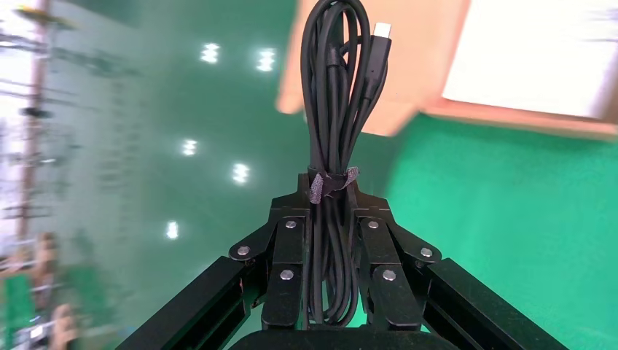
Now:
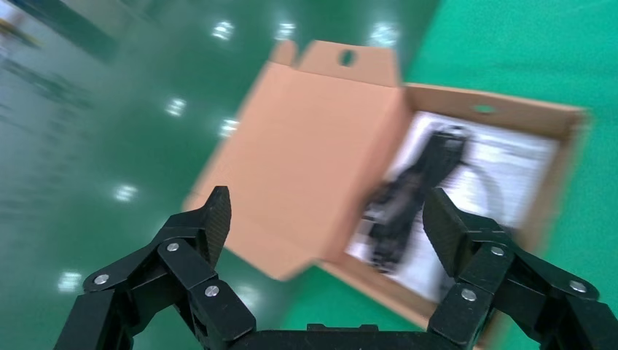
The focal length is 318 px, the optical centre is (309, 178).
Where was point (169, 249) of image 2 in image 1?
on the gripper
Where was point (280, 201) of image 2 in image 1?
hidden
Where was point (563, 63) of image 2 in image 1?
out of view
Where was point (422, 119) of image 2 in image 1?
out of view
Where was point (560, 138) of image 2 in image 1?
out of view
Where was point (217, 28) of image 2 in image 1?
out of view
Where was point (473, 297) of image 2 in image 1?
on the gripper
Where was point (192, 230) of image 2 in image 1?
on the gripper
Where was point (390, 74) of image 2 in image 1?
out of view
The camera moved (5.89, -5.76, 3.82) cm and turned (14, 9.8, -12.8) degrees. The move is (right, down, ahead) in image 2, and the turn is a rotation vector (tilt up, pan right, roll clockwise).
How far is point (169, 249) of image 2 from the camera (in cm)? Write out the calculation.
Same point in image 1: it moves with the camera, so can't triangulate
Depth by eye ≈ 10.4 cm
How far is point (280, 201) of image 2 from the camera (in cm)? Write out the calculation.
Same point in image 1: hidden, so can't triangulate
Depth by eye ≈ 38.4 cm
